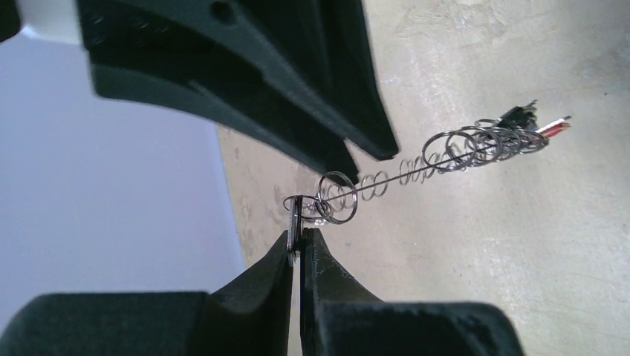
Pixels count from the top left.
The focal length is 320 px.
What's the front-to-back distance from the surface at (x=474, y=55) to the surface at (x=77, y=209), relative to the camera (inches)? about 9.8 inches
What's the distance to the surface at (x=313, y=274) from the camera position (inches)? about 3.7 inches
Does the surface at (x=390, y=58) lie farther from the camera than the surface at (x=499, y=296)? yes
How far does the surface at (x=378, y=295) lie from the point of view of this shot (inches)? about 17.4 inches
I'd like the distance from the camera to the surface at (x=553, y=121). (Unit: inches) about 11.0 inches
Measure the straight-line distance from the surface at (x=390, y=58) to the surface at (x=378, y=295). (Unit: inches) about 12.4 inches
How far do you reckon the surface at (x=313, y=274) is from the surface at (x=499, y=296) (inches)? about 12.3 inches
